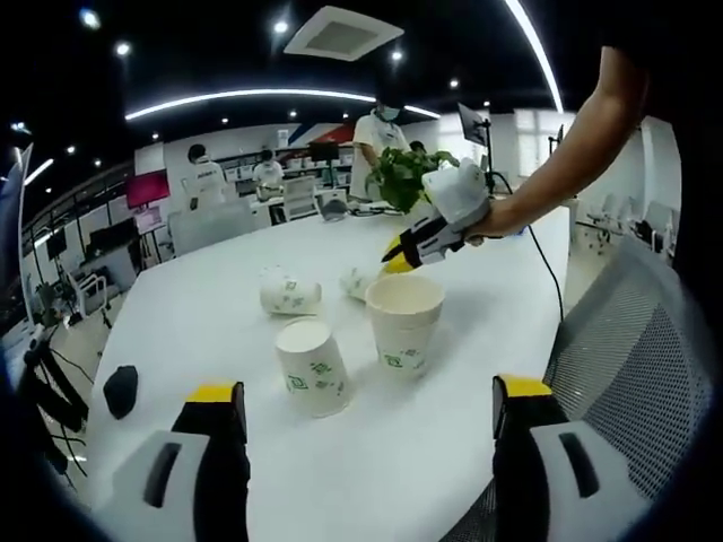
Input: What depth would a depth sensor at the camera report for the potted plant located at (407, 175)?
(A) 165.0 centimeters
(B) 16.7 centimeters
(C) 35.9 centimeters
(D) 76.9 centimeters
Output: D
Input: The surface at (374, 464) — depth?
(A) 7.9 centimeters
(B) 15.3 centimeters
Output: B
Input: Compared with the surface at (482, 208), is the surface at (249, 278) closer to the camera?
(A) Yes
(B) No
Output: B
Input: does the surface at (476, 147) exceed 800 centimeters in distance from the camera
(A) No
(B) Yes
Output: A
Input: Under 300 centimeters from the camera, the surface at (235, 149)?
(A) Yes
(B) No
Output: B
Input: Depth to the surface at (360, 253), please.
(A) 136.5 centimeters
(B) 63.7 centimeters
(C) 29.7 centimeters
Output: B
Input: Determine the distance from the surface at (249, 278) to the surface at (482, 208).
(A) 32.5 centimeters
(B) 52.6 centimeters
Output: B
